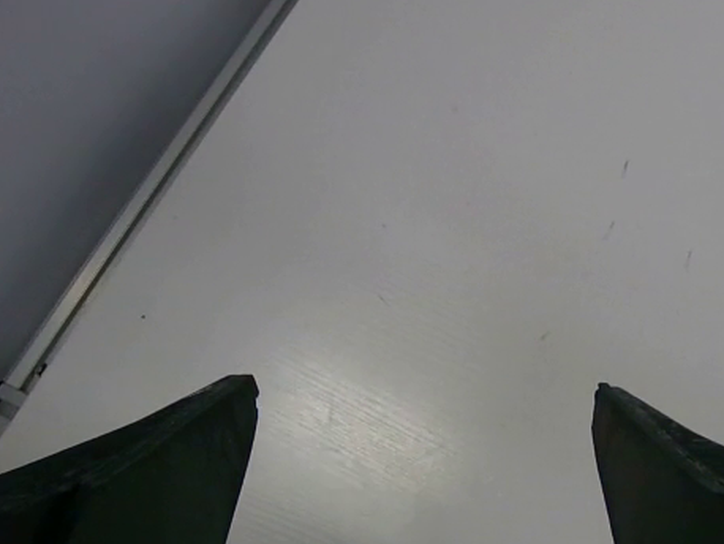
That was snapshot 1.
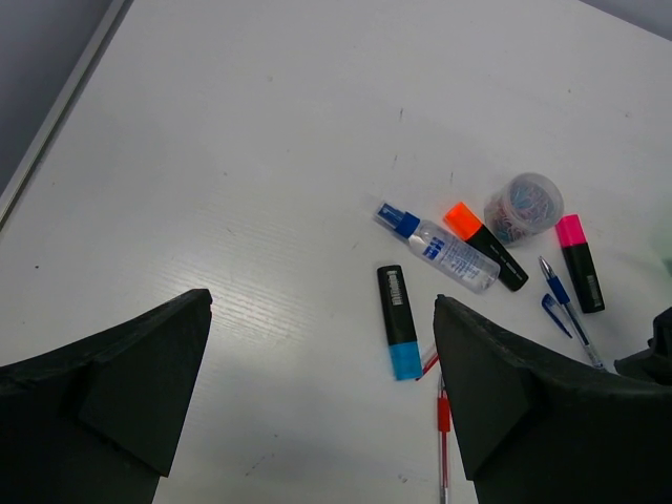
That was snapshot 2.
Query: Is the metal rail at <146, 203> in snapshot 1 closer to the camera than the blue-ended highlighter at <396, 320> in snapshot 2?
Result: No.
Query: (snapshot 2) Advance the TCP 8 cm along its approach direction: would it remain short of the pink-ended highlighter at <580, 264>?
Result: Yes.
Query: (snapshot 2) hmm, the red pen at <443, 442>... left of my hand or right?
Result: Right.
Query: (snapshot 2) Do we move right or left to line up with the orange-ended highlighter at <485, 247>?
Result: Right.
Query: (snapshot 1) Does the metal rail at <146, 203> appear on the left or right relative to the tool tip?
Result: Left.
